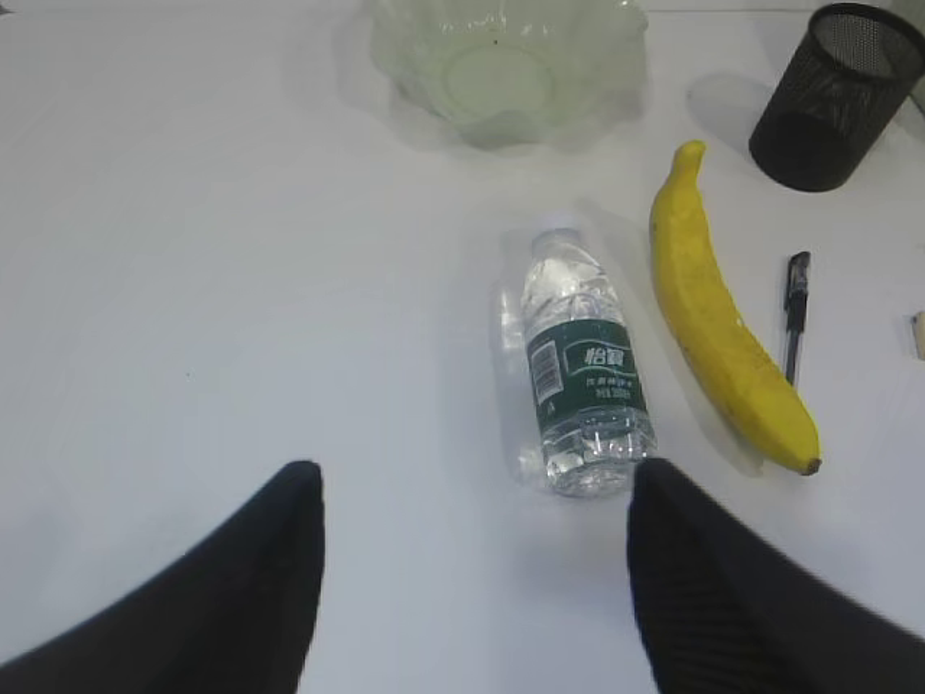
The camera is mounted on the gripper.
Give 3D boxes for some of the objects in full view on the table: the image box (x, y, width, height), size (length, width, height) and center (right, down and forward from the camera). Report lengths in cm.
- plastic water bottle: [522, 230, 134, 267]; [15.5, 5.3, 5.9]; [6.2, 0.5, 41.1] cm
- yellow banana: [652, 140, 169, 336]; [18.1, 3.5, 8.3]; [15.2, -1.3, 41.4] cm

